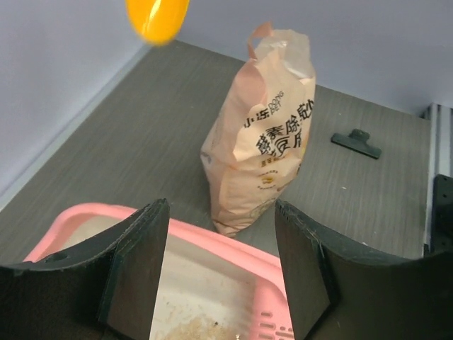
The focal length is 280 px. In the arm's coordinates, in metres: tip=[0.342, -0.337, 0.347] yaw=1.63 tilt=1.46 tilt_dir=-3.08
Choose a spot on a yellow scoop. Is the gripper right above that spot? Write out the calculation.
Yellow scoop: at (156, 19)
Where the gripper would land: (221, 300)
Error right in the image ≈ -0.065 m
Error up in the image ≈ 0.210 m
Image right, in the arm's axes = (cos(yaw), sin(yaw)) = (cos(1.63), sin(1.63)) = (-0.059, 0.998)
Image up, in the arm's axes = (-sin(yaw), cos(yaw)) = (-0.998, -0.059)
Move = error right * image right + error up * image up = -0.065 * (-0.059, 0.998) + 0.210 * (-0.998, -0.059) = (-0.206, -0.077) m
Goal = tip + move = (0.342, -0.337) + (-0.206, -0.077) = (0.136, -0.414) m
Distance to move = sqrt((-0.206)^2 + (-0.077)^2) = 0.220 m
Lined up (within 0.02 m)? 0.220 >= 0.02, so no
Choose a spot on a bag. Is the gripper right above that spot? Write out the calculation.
Bag: at (253, 146)
Where the gripper would land: (221, 300)
Error right in the image ≈ 0.037 m
Error up in the image ≈ 0.131 m
Image right, in the arm's axes = (cos(yaw), sin(yaw)) = (cos(1.63), sin(1.63)) = (-0.059, 0.998)
Image up, in the arm's axes = (-sin(yaw), cos(yaw)) = (-0.998, -0.059)
Move = error right * image right + error up * image up = 0.037 * (-0.059, 0.998) + 0.131 * (-0.998, -0.059) = (-0.133, 0.029) m
Goal = tip + move = (0.342, -0.337) + (-0.133, 0.029) = (0.209, -0.308) m
Distance to move = sqrt((-0.133)^2 + 0.029^2) = 0.136 m
Lined up (within 0.02 m)? 0.136 >= 0.02, so no
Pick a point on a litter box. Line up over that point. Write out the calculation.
Litter box: at (221, 292)
Where the gripper would land: (221, 300)
Error right in the image ≈ 0.000 m
Error up in the image ≈ 0.011 m
Image right, in the arm's axes = (cos(yaw), sin(yaw)) = (cos(1.63), sin(1.63)) = (-0.059, 0.998)
Image up, in the arm's axes = (-sin(yaw), cos(yaw)) = (-0.998, -0.059)
Move = error right * image right + error up * image up = 0.000 * (-0.059, 0.998) + 0.011 * (-0.998, -0.059) = (-0.011, -0.001) m
Goal = tip + move = (0.342, -0.337) + (-0.011, -0.001) = (0.331, -0.338) m
Distance to move = sqrt((-0.011)^2 + (-0.001)^2) = 0.011 m
Lined up already (within 0.02 m)? 0.011 < 0.02, so yes
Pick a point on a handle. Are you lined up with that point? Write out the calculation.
Handle: at (263, 31)
Where the gripper would land: (221, 300)
Error right in the image ≈ 0.049 m
Error up in the image ≈ 0.251 m
Image right, in the arm's axes = (cos(yaw), sin(yaw)) = (cos(1.63), sin(1.63)) = (-0.059, 0.998)
Image up, in the arm's axes = (-sin(yaw), cos(yaw)) = (-0.998, -0.059)
Move = error right * image right + error up * image up = 0.049 * (-0.059, 0.998) + 0.251 * (-0.998, -0.059) = (-0.253, 0.034) m
Goal = tip + move = (0.342, -0.337) + (-0.253, 0.034) = (0.089, -0.303) m
Distance to move = sqrt((-0.253)^2 + 0.034^2) = 0.255 m
Lined up (within 0.02 m)? 0.255 >= 0.02, so no
